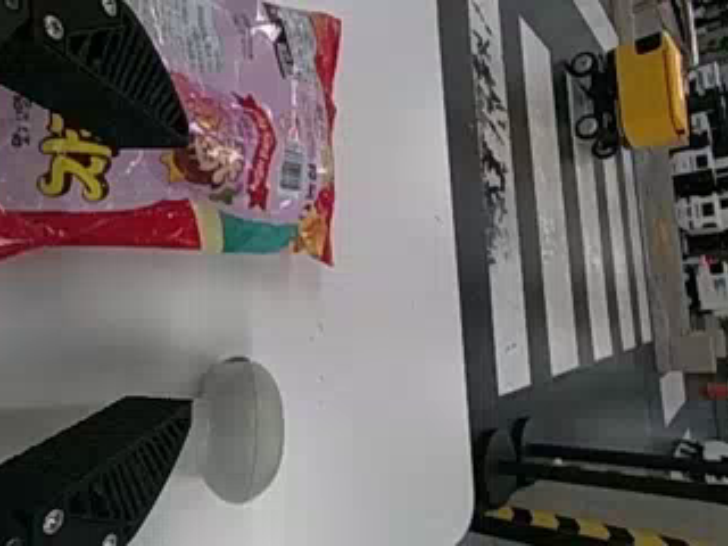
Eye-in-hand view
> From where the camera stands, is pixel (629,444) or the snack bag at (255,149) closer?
the snack bag at (255,149)
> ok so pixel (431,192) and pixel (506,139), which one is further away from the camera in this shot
pixel (506,139)
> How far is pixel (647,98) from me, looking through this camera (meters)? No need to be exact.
3.6 m
